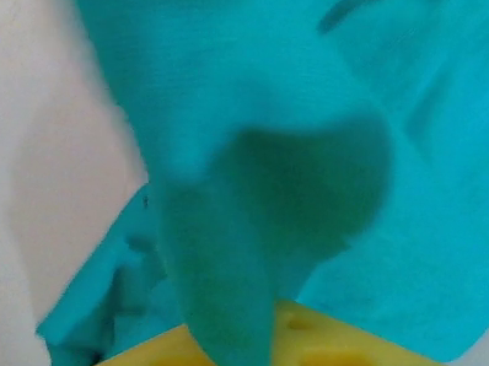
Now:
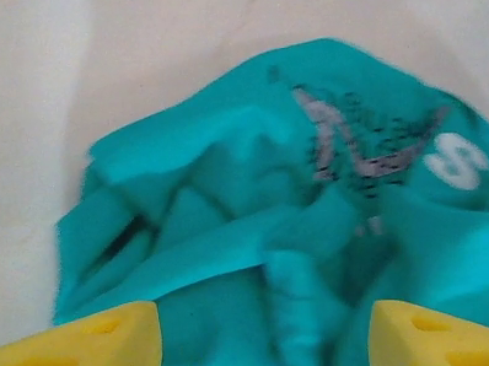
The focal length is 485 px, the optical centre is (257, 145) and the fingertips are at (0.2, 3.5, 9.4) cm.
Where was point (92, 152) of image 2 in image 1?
[39, 331]
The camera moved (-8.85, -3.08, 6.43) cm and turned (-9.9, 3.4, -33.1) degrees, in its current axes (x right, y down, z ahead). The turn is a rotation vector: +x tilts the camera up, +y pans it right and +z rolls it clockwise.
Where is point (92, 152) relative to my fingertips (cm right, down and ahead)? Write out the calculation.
Same point in image 1: (39, 331)
Lens distortion: small
With the camera's turn undone = (39, 331) rotated by (9.9, -3.4, 33.1) degrees = (-33, 94)
Parallax in x = -33 − 92 = -125 px
Pixels from centre = -33 − 257 = -290 px
Depth = (focal length × move right − pixels from centre × move ahead) ÷ parallax = (485 × (-8.85) − (-290) × 6.43) ÷ (-125) = (-4292.25 − (-1864.7)) ÷ (-125) = -2427.55 ÷ (-125) = 19.4 cm
Right of the camera = (x − centre x) × depth ÷ focal length = (92 − 257) × 19.4 ÷ 485 = -6.6 cm
Down from the camera = (y − centre y) × depth ÷ focal length = (152 − 145) × 19.4 ÷ 485 = 0.3 cm
From the fingertips = (right, down, depth) − fingertips = (-6.6, 0.3, 19.4) − (0.2, 3.5, 9.4) = (-6.8, -3.2, 10.0) cm
Between the fingers? no
